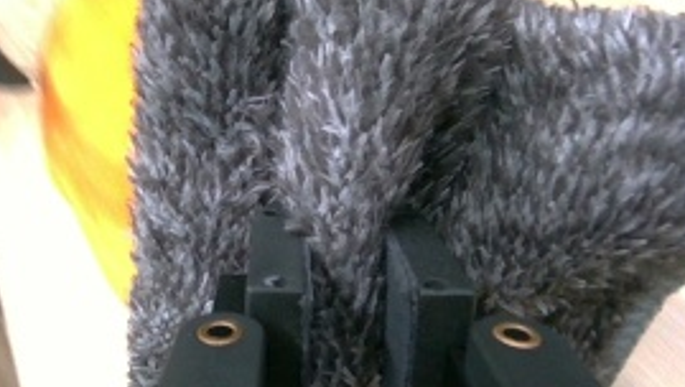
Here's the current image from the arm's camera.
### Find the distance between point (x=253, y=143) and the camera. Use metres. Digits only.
0.084

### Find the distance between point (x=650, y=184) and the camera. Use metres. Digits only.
0.078

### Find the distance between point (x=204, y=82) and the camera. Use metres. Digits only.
0.079

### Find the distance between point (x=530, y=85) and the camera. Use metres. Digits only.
0.081

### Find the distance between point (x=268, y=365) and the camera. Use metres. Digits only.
0.070

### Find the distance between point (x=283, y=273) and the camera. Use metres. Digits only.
0.071

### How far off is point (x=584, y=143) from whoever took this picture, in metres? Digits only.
0.079

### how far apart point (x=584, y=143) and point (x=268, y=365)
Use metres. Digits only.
0.052

